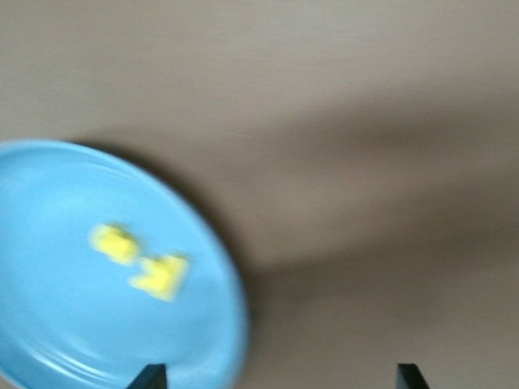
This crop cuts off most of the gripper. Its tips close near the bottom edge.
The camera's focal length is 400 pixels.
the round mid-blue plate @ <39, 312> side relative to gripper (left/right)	left
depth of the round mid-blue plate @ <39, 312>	26.6 cm
